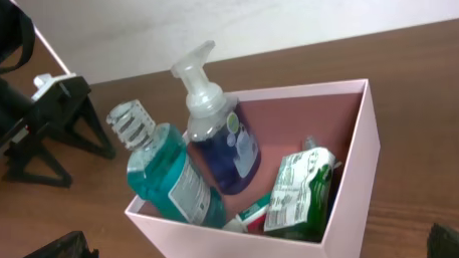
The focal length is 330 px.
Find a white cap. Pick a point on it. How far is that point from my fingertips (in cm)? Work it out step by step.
Where the fingertips would meet: at (244, 249), depth ≈ 9.5 cm
White cap: at (206, 99), depth ≈ 34.6 cm
Ahead = object depth - fingertip depth = 34.6 - 9.5 = 25.1 cm
Right of the fingertips ≈ -4.1 cm
Down from the fingertips ≈ -6.6 cm
Total distance = sqrt(ahead^2 + right^2 + down^2) = sqrt(25.1^2 + (-4.1)^2 + (-6.6)^2) = 26.3 cm
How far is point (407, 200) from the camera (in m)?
0.309
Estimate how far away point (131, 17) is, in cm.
79.6
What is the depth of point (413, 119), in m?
0.391
